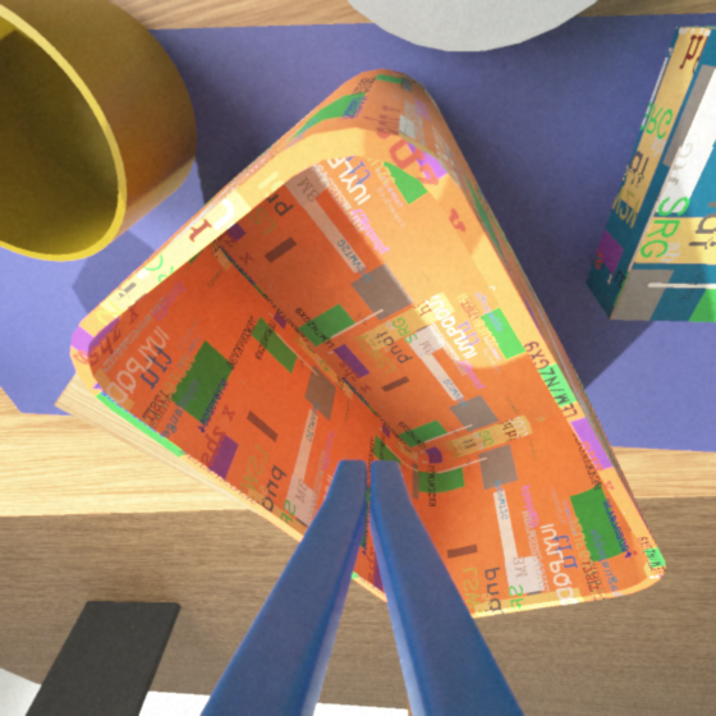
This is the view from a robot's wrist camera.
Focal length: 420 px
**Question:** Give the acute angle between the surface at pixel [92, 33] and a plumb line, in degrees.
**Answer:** 1°

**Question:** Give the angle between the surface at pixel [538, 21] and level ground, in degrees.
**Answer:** 0°

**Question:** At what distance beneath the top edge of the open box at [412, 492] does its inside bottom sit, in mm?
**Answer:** 108 millimeters

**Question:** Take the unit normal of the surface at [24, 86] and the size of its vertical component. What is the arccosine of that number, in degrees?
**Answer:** 0°

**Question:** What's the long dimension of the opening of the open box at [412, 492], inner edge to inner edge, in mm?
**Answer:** 220 millimeters

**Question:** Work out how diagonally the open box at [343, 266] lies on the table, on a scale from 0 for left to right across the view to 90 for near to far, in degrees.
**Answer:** 54°

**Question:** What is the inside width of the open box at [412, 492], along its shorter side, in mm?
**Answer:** 120 millimeters

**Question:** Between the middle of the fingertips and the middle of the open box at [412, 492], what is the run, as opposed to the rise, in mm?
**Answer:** 45 millimeters

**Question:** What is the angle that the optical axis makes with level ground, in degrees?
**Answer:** 50°

